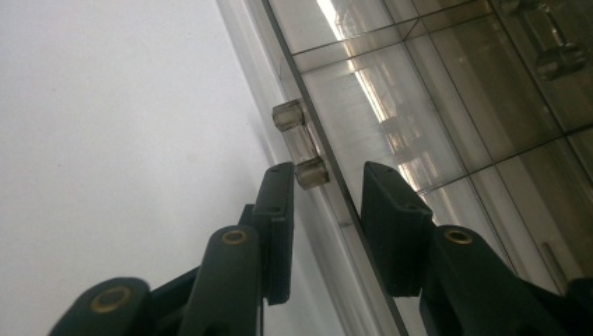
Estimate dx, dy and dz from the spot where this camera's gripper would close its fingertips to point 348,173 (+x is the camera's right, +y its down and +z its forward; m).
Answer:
(0.014, -0.004, 0.017)

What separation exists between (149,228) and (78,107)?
6.0 centimetres

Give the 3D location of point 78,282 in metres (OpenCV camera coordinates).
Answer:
(-0.082, 0.043, 0.113)

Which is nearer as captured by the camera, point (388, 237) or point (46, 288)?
point (388, 237)

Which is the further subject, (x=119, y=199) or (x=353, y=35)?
(x=353, y=35)

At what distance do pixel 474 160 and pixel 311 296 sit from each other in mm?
100

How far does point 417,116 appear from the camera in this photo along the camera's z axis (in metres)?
0.147

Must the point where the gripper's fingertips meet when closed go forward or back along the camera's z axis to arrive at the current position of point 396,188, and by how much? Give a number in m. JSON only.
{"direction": "back", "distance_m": 0.033}

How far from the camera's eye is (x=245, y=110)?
0.450 feet

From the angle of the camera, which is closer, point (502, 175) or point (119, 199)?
point (119, 199)

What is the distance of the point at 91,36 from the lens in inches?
5.31

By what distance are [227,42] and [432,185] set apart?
117 mm

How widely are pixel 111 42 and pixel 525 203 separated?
0.204 meters

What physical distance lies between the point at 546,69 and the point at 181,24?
0.149 metres

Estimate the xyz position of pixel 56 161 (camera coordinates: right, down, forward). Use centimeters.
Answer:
(-9.7, -0.2, 12.2)

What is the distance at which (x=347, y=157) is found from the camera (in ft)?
0.454

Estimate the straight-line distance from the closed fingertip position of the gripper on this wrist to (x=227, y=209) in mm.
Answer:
41

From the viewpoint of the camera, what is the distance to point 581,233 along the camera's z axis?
5.13 inches

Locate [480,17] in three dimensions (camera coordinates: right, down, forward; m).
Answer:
(0.099, -0.081, 0.162)

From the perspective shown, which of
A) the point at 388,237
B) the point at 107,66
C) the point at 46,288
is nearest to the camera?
the point at 388,237

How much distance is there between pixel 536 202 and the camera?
0.459ft

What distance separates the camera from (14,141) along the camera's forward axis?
4.77 inches

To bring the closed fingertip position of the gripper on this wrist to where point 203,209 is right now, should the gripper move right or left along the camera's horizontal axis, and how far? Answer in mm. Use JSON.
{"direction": "left", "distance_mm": 47}

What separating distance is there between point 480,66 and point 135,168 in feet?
0.567

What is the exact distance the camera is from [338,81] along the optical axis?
14.6cm

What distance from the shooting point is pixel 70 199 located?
11.9cm

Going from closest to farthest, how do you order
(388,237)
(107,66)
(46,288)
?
(388,237) → (46,288) → (107,66)
